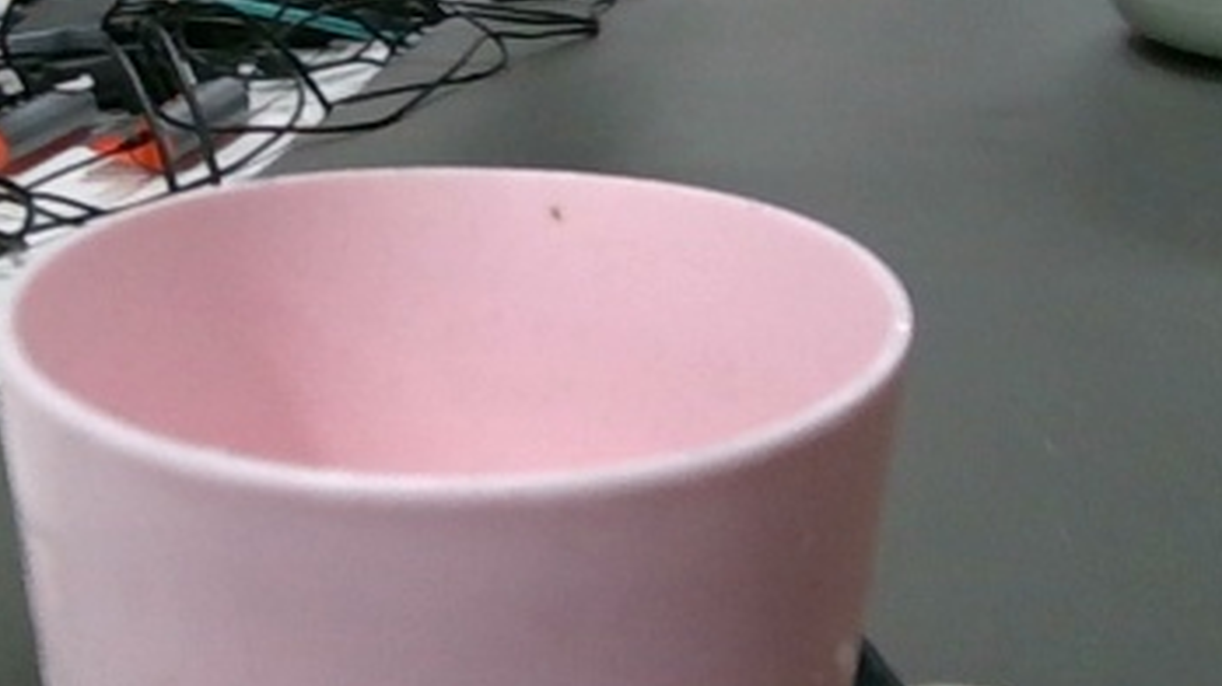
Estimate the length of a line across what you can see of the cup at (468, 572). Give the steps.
True size ≈ 6.1 cm
Endpoints: (26, 572), (870, 572)
Size in the image = 870 − 26 = 844 px
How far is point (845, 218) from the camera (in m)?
0.59
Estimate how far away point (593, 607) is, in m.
0.08
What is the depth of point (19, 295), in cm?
10.4
